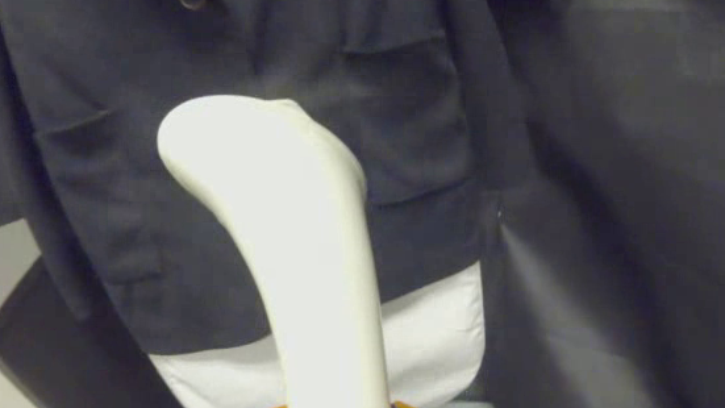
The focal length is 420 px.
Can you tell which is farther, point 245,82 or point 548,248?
point 548,248

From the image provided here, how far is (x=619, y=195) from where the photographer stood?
49.6cm

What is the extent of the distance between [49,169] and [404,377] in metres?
0.36

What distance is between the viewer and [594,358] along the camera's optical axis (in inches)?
24.01

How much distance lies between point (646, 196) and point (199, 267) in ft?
1.67

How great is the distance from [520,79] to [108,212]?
575 mm

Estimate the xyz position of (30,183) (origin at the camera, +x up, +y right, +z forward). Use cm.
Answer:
(2.4, -23.9, 23.7)

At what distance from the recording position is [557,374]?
0.70 m

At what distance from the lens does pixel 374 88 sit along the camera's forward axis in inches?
11.27

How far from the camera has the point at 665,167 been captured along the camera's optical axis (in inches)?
16.04

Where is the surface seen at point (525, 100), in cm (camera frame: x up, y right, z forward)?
(18.5, 24.8, 59.7)

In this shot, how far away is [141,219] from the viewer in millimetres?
264

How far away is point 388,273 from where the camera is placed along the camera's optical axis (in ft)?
1.06

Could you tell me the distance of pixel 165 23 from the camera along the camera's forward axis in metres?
0.23

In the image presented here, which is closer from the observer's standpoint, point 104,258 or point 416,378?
point 104,258

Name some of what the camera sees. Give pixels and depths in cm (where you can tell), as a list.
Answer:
- white steamer (313, 286)
- dark jacket (287, 23): 25.9 cm

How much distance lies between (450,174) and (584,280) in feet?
1.47

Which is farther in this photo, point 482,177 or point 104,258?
point 482,177
